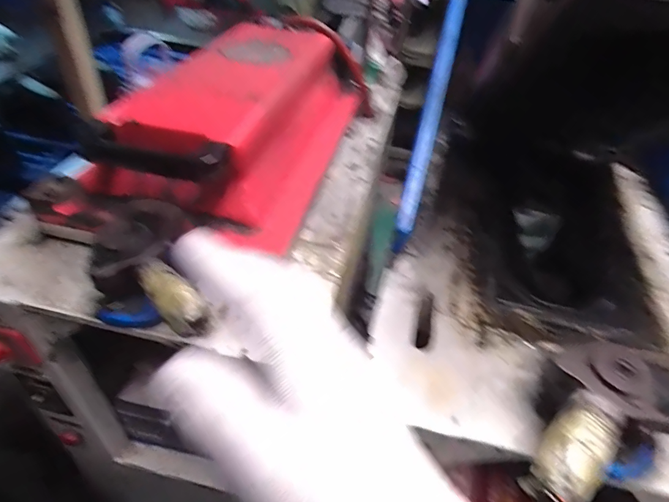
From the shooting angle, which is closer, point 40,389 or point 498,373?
point 498,373

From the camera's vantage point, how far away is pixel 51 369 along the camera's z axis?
525 mm

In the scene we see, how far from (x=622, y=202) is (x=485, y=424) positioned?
0.48 meters

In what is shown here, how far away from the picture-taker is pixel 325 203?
60.8 centimetres

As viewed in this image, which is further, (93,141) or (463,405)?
(93,141)

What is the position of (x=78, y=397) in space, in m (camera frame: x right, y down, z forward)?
(-0.351, 0.202, 0.589)

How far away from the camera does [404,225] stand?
0.51 m

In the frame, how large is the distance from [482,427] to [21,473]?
1.12 m

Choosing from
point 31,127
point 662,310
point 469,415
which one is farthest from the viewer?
point 31,127

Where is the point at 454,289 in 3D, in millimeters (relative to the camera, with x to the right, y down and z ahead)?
(137, 44, 489)

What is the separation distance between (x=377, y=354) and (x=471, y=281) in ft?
0.53

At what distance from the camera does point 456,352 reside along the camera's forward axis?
42.4 cm

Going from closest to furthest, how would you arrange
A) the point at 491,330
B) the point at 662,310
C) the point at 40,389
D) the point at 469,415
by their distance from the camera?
the point at 469,415 → the point at 491,330 → the point at 662,310 → the point at 40,389

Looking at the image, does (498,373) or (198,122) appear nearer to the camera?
(498,373)

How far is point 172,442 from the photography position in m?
0.70

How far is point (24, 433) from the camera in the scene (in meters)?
0.96

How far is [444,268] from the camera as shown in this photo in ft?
1.69

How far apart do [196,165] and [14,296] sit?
0.23 m

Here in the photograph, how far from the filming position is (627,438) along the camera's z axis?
306mm

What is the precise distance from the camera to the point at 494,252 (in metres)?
0.53

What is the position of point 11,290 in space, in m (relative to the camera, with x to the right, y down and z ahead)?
(-0.332, 0.041, 0.441)

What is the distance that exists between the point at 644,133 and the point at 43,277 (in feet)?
2.80

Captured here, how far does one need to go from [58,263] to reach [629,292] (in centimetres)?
65.7
